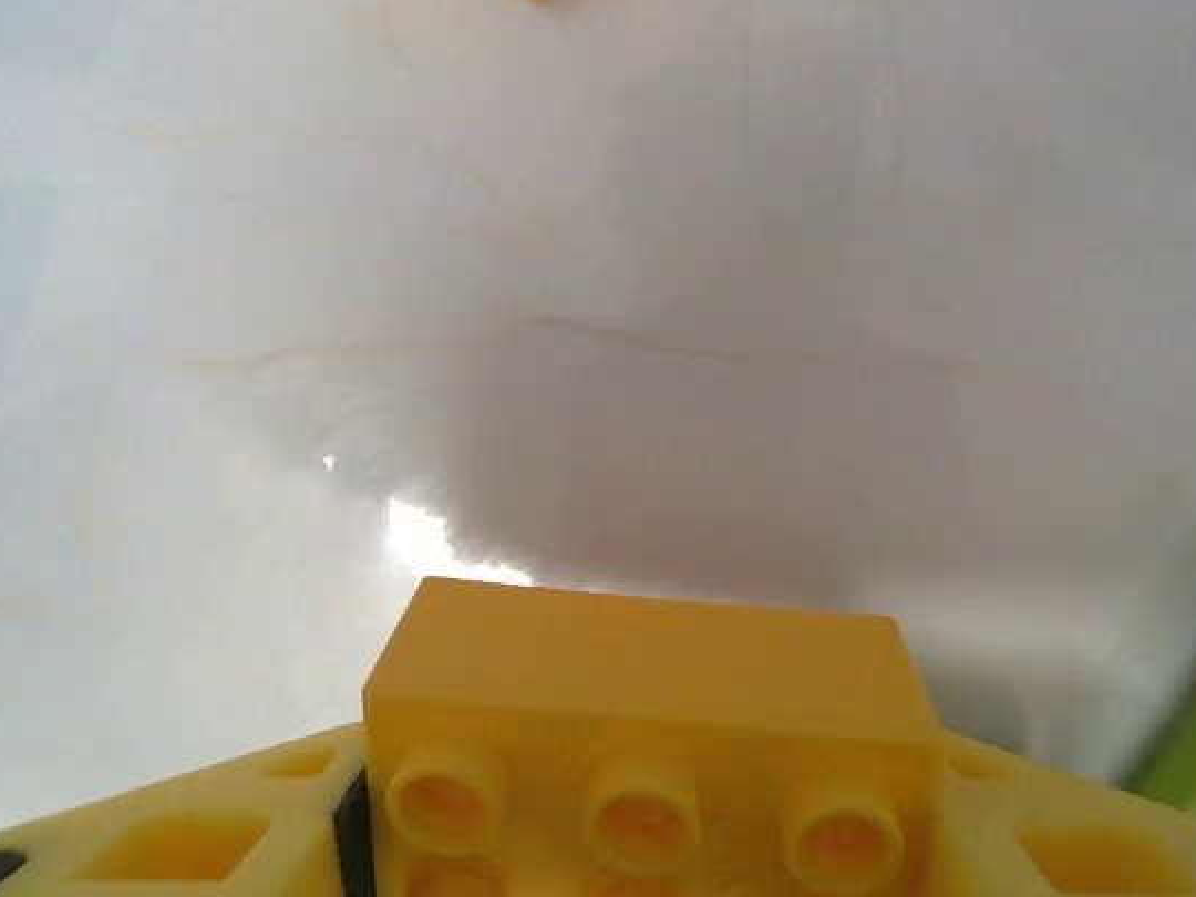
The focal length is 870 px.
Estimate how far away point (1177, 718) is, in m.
0.112
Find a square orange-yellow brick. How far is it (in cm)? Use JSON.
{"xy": [725, 758], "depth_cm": 7.0}
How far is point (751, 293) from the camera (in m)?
0.103
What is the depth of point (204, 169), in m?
0.105
